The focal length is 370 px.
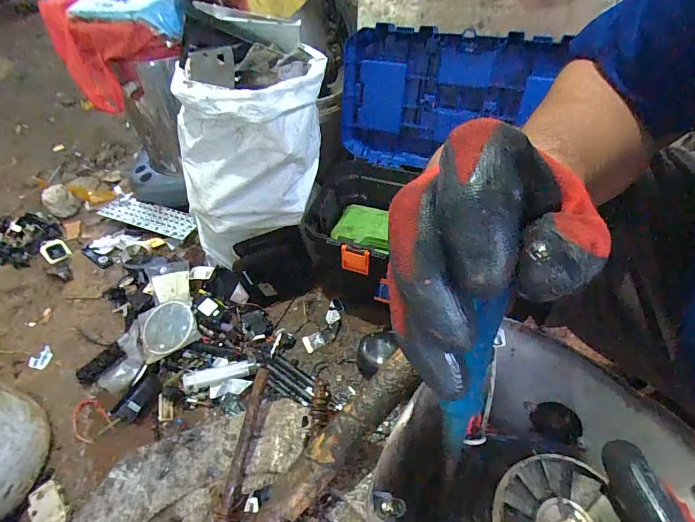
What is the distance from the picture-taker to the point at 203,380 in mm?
743

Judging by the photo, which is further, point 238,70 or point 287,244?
point 287,244

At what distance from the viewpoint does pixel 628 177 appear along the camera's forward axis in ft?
1.060

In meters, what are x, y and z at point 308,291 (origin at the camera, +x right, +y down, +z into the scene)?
(-0.090, 0.071, 0.861)

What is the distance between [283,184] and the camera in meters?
0.692

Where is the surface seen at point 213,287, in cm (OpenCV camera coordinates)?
(-29.9, 5.9, 83.5)

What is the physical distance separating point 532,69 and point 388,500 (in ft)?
2.455

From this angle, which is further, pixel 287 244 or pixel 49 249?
pixel 49 249

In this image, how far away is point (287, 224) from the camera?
765 mm

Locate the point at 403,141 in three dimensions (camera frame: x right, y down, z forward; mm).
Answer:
(127, -270, 845)

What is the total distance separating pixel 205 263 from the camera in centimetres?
89.5

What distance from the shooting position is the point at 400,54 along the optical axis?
0.748m

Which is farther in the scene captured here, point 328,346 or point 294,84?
point 328,346

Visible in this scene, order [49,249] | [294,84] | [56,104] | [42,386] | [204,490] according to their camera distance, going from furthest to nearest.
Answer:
[56,104]
[49,249]
[42,386]
[294,84]
[204,490]

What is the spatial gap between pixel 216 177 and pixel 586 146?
0.569m

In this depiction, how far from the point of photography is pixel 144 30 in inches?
30.23

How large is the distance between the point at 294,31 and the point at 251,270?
1.568ft

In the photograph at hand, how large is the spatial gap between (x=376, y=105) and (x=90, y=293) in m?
0.816

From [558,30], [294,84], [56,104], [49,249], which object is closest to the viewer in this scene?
[294,84]

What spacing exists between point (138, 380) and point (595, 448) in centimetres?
78.0

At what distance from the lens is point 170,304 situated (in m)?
0.825

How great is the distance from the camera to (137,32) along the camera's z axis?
77.2cm

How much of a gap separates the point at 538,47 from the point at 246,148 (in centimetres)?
54.0
